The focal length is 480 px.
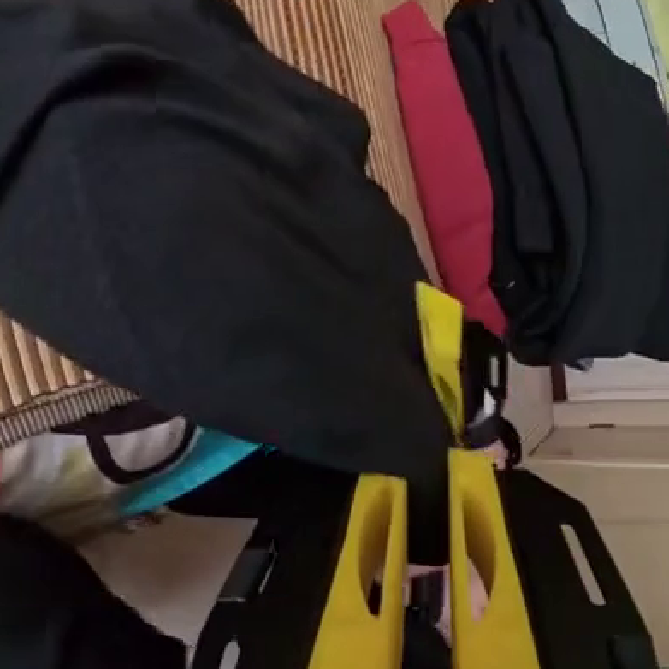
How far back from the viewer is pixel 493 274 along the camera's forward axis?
0.488 meters

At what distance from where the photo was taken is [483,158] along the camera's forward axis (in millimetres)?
475

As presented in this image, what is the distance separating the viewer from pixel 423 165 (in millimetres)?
492

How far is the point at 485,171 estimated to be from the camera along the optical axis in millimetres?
473

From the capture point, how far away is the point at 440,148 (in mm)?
484

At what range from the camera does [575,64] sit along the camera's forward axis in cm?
43.5

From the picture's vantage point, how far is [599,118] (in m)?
0.445

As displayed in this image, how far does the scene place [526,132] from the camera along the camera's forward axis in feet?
1.451
